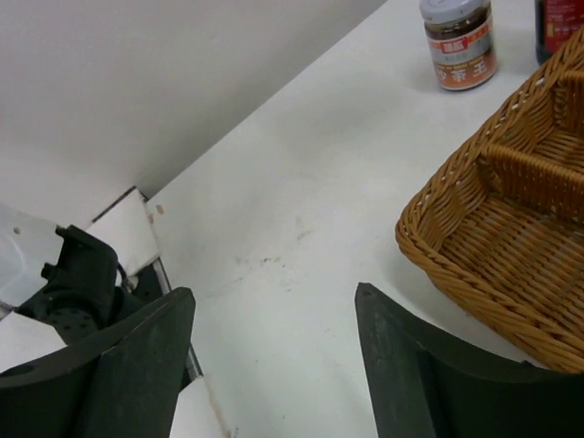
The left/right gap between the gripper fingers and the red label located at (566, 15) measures 10 inches right.
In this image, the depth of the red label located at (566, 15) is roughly 13 inches.
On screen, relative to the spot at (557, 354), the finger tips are higher.
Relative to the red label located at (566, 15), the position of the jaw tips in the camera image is lower.
